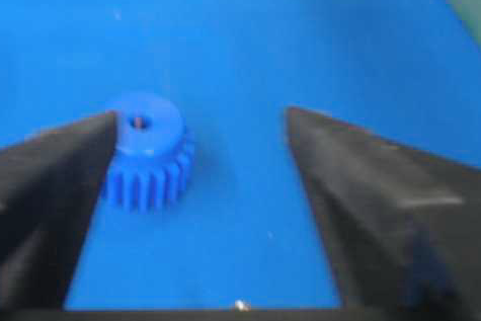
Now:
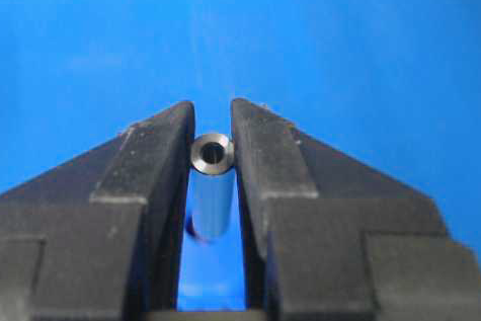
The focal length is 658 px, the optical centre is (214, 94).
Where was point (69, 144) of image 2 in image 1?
[58, 109]
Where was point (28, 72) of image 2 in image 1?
[32, 69]
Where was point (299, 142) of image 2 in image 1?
on the gripper
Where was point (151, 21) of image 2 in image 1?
[119, 46]
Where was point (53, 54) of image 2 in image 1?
[50, 60]
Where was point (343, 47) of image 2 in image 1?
[249, 66]
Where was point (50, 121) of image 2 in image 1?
[45, 96]
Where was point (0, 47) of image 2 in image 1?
[13, 54]
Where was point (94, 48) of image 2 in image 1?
[79, 58]
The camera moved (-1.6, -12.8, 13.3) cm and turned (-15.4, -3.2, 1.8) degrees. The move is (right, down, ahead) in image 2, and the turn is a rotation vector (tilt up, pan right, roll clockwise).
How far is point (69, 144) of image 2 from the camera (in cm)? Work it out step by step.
Match in image 1: (58, 109)
Lens distortion: small
Without the rotation = (58, 109) rotated by (15.4, 3.2, -1.8) degrees = (90, -66)
Disparity in y = -66 − 144 = -210 px
Pixels from centre = -66 − 94 = -160 px
Depth = (focal length × move down − pixels from centre × move ahead) / disparity = (658 × (-12.8) − (-160) × 13.3) / (-210) = (-8422.4 − (-2128)) / (-210) = -6294.4 / (-210) = 30.0 cm
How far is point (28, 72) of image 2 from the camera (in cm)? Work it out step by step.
Match in image 1: (32, 69)
Lens distortion: small
Without the rotation = (32, 69) rotated by (15.4, 3.2, -1.8) degrees = (60, -107)
Disparity in y = -107 − 72 = -179 px
Pixels from centre = -107 − 94 = -201 px
Depth = (focal length × move down − pixels from centre × move ahead) / disparity = (658 × (-12.8) − (-201) × 13.3) / (-179) = (-8422.4 − (-2673.3)) / (-179) = -5749.1 / (-179) = 32.1 cm
